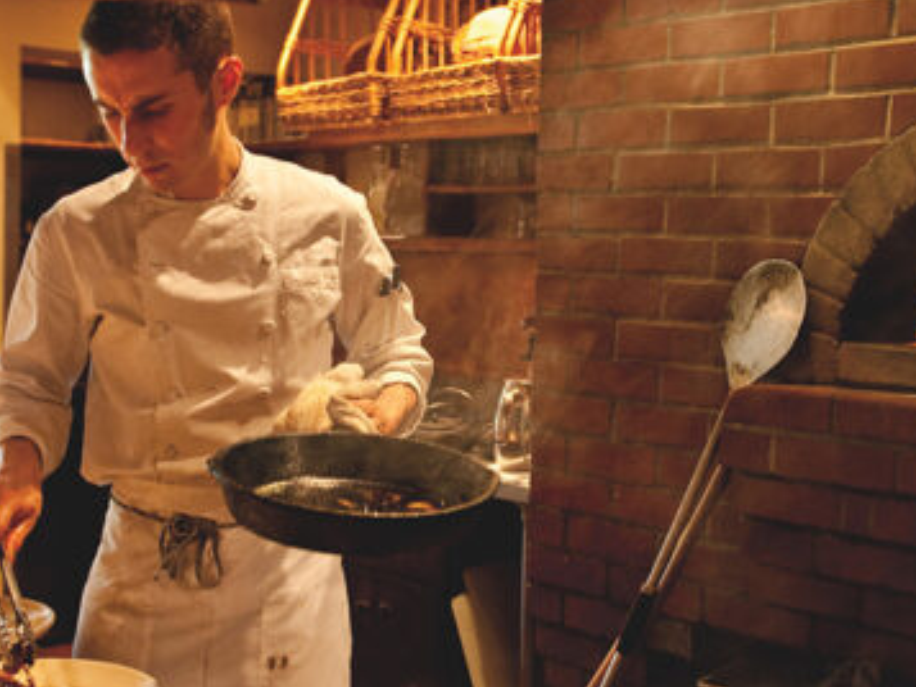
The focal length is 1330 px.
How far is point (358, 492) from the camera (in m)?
1.867
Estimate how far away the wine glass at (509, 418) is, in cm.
403.9
